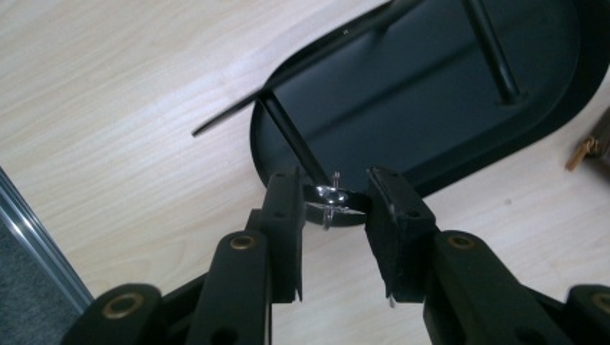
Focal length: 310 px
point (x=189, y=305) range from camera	3in
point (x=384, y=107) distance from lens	11in
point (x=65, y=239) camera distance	12in
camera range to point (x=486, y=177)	11in
